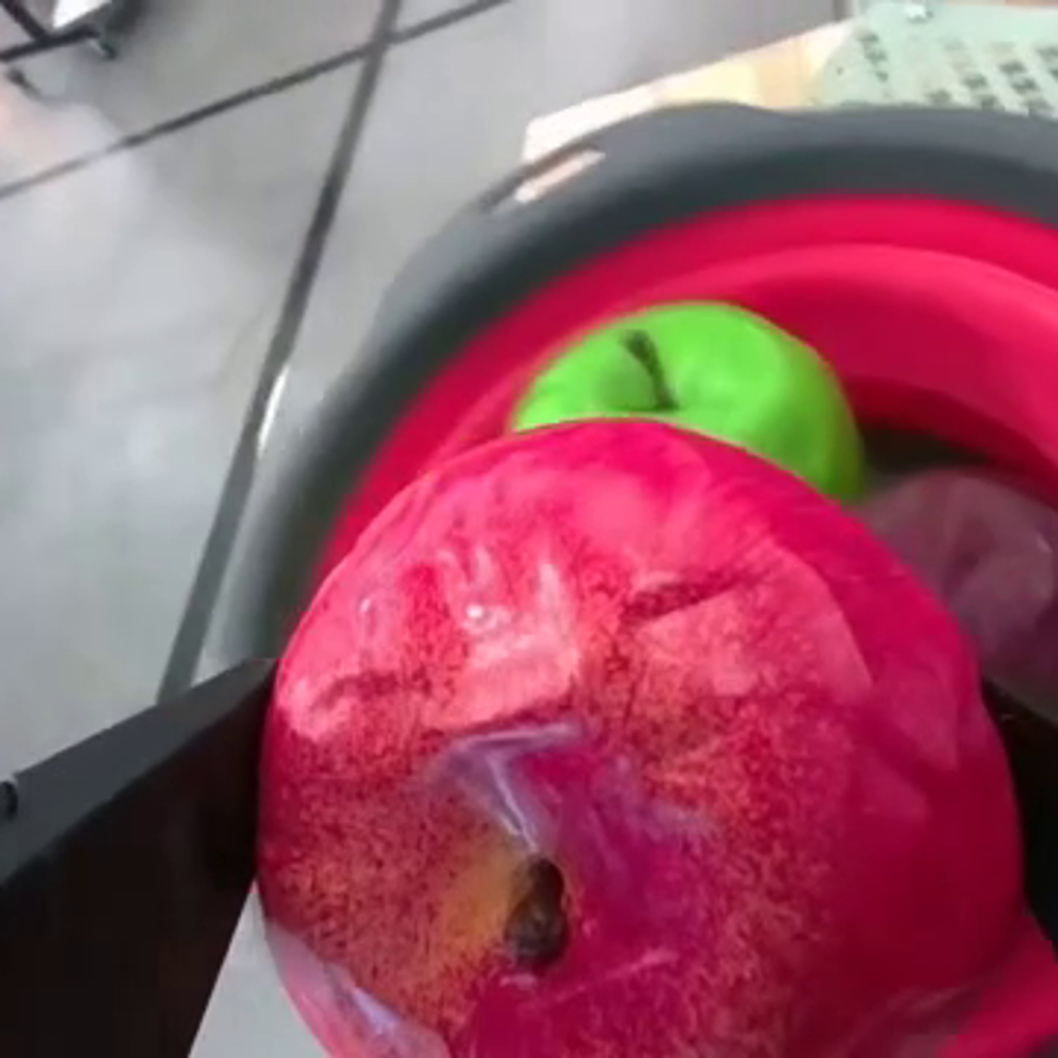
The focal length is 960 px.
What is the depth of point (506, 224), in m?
0.228
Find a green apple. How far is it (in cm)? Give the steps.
Location: (695, 365)
Opposite edges: (559, 354), (849, 417)
Size in pixels = √((849 − 559)² + (417 − 354)²) = 297 px
True size ≈ 6.3 cm
Distance = focal length × true size / size in pixels = 960 × 6.3 / 297 = 20.4 cm
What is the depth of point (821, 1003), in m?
0.069
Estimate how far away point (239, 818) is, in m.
0.092
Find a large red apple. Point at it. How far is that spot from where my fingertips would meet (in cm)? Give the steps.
Where the fingertips would meet: pixel (631, 704), depth ≈ 11.0 cm
Large red apple: pixel (642, 818), depth ≈ 7.3 cm
Ahead = object depth − fingertip depth = 7.3 − 11.0 = -3.7 cm
Right of the fingertips ≈ -0.3 cm
Down from the fingertips ≈ 0.2 cm
Distance = √(ahead² + right² + down²) = √((-3.7)² + (-0.3)² + 0.2²) = 3.7 cm
